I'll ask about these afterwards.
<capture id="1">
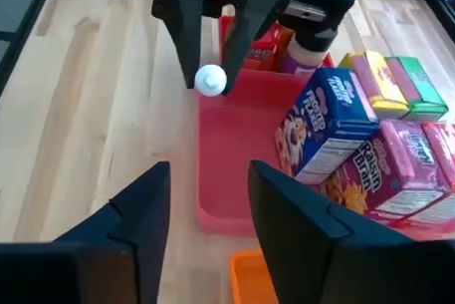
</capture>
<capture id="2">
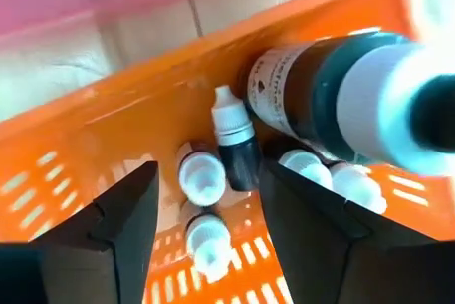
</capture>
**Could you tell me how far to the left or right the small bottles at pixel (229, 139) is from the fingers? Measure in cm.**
0.8 centimeters to the right

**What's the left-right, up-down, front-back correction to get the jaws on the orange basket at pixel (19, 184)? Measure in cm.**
7.1 centimeters to the left; 0.7 centimeters down; 0.6 centimeters forward

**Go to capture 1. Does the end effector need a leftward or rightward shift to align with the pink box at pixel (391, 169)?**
right

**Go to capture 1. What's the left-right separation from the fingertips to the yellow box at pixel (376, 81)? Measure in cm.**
17.4 centimeters to the right

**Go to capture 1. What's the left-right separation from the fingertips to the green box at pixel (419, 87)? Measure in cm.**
21.9 centimeters to the right

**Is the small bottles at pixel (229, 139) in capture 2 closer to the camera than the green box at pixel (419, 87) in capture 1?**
yep

